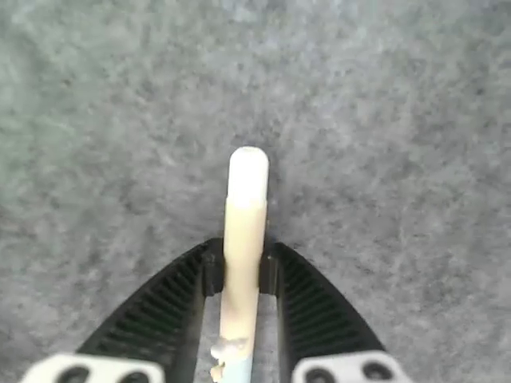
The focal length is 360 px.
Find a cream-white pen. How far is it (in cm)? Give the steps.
Pixel: (245, 216)
Opposite edges: (225, 263), (260, 267)
Apparent size = sqrt((260 - 225)^2 + (267 - 263)^2) = 35 px
Actual size ≈ 1.1 cm
Distance = focal length * actual size / apparent size = 360 * 1.1 / 35 = 11.3 cm
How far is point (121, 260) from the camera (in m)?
0.123
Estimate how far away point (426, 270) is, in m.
0.130
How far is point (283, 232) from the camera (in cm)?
12.2
